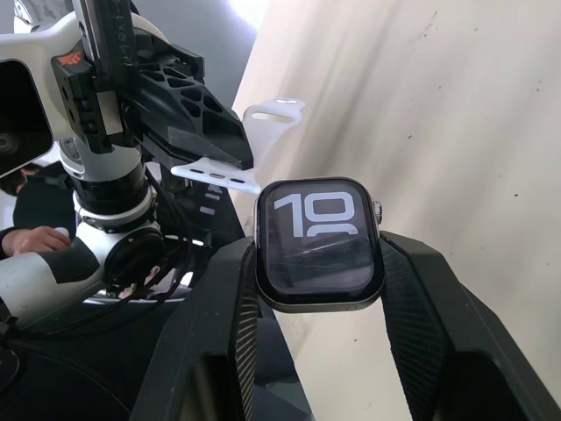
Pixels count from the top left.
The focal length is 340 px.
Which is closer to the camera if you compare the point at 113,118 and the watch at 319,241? The watch at 319,241.
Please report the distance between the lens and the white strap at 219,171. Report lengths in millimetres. 112 millimetres.
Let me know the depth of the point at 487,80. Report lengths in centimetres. 15.6 centimetres.
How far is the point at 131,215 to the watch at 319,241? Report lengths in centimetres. 25.2 centimetres.
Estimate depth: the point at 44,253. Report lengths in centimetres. 31.1 centimetres.
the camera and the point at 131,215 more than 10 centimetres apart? Yes.
